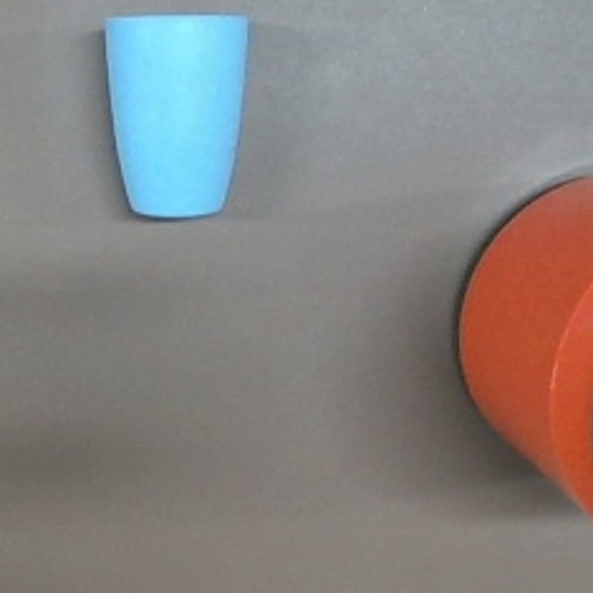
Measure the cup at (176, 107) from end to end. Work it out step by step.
Actual size ≈ 10.5 cm
Edge pixels: (176, 16), (176, 218)
Size in pixels = 218 - 16 = 202 px
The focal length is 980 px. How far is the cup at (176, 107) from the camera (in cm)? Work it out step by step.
Distance = focal length × actual size / size in pixels = 980 × 10.5 / 202 = 50.9 cm
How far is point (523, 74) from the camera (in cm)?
55.9
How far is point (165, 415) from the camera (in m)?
0.62
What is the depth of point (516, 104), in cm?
56.3
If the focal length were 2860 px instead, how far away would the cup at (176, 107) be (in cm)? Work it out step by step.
Distance = focal length × actual size / size in pixels = 2860 × 10.5 / 202 = 148.7 cm
